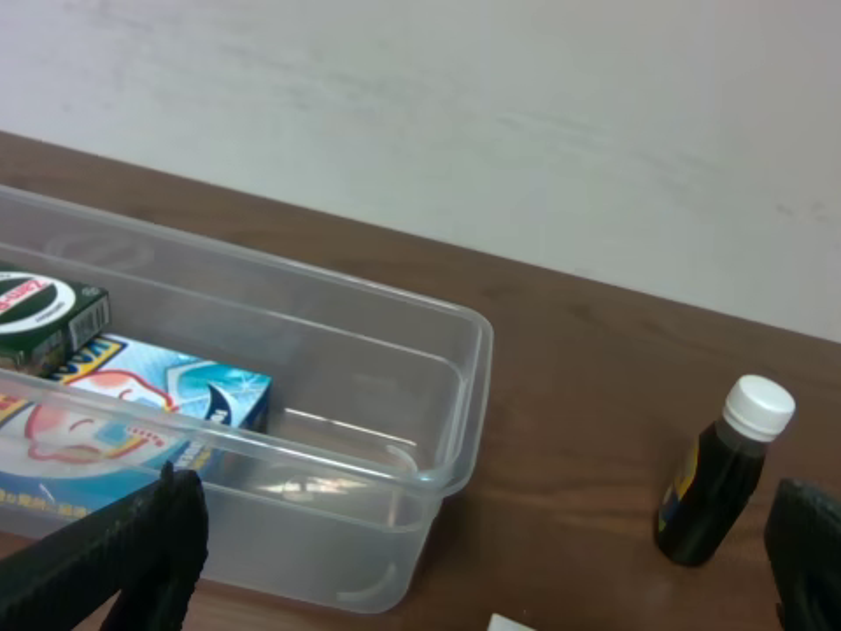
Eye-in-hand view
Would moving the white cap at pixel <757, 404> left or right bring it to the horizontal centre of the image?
left

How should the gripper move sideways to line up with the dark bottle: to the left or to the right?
right

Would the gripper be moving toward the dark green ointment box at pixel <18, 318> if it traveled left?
yes

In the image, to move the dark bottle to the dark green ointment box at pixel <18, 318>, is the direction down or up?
up

